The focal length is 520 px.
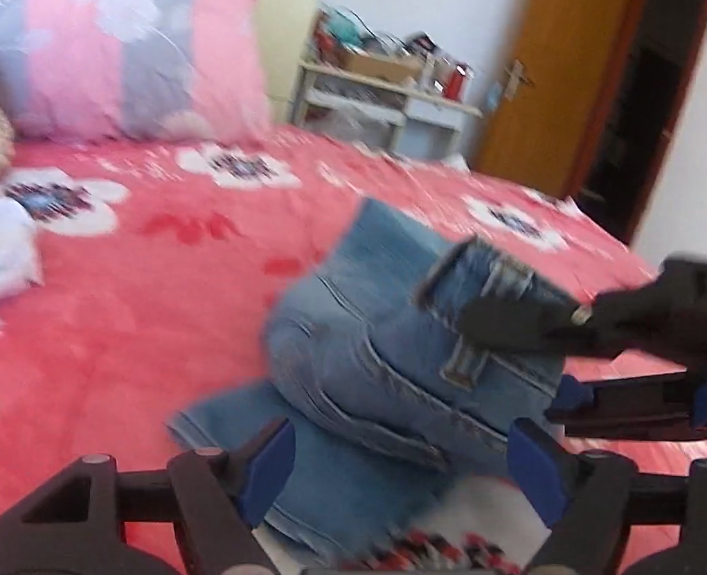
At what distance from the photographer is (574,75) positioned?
247.8 cm

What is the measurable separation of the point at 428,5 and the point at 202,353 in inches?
103.43

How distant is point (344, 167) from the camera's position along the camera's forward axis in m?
1.091

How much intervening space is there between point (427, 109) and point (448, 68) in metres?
0.245

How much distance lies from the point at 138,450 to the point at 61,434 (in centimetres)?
4.8

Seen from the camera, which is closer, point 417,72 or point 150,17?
point 150,17

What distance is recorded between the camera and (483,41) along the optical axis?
2523 millimetres

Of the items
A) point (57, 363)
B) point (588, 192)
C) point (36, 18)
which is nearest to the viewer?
point (57, 363)

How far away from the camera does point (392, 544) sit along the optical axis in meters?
0.248

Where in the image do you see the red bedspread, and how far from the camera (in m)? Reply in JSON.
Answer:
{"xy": [133, 304], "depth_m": 0.409}

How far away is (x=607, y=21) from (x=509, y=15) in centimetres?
59.0

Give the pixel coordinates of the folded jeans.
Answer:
(389, 346)

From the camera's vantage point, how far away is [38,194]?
0.573 m

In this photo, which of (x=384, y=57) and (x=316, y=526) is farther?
(x=384, y=57)

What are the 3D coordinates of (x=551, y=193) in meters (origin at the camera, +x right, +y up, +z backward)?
(1.148, 0.558, -2.835)

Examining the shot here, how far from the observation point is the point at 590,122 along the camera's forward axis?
2727 mm

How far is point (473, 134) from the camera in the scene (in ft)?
8.264

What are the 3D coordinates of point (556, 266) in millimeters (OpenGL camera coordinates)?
(343, 38, -830)

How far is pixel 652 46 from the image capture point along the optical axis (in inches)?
98.33
